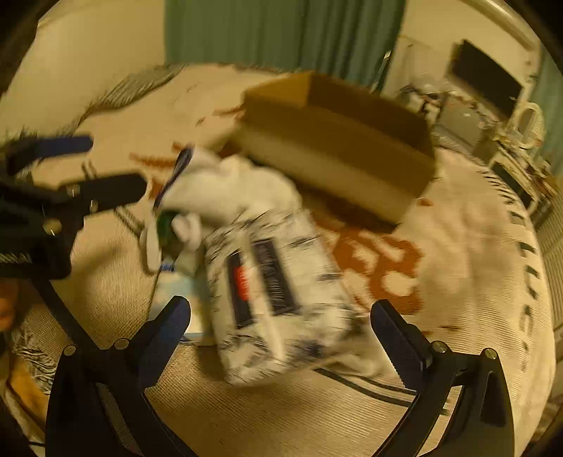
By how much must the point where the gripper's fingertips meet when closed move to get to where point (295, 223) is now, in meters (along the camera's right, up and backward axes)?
(0.009, 0.045, -0.020)

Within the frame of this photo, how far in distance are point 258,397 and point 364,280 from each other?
0.469 feet

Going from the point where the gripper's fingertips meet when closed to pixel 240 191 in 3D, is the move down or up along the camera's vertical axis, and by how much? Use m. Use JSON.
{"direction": "up", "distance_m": 0.074}

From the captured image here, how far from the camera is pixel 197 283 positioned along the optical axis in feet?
0.532

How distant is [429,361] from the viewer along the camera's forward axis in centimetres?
5.4

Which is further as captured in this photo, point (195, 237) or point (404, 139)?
point (404, 139)

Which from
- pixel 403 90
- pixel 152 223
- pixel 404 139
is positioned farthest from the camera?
pixel 403 90

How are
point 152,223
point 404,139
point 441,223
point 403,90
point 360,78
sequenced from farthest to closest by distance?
point 360,78 > point 403,90 > point 404,139 > point 441,223 > point 152,223

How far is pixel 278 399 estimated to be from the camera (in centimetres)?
12.0

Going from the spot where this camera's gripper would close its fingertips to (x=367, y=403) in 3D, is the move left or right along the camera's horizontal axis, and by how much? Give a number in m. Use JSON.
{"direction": "right", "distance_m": 0.062}

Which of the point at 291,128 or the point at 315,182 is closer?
the point at 291,128

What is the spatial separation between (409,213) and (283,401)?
262 mm

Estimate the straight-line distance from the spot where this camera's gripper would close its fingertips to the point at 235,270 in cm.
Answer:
3.3

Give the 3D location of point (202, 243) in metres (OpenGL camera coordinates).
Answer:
(-0.063, -0.007, -0.166)

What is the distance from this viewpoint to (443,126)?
1.186 metres

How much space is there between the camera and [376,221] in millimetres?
235

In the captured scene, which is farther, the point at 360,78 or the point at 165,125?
the point at 360,78

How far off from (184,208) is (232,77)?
1.800 ft

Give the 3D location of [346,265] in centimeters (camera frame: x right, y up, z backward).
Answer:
(6.5, -3.0, -20.8)

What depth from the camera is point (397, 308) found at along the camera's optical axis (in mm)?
179

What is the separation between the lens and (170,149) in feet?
0.905

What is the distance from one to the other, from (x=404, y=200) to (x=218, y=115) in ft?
1.108

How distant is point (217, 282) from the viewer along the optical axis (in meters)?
0.135

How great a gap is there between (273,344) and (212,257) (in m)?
0.076

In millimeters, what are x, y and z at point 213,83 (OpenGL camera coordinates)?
(-164, 368, -410)

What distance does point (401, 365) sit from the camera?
0.067 m

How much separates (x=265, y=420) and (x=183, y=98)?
20.35 inches
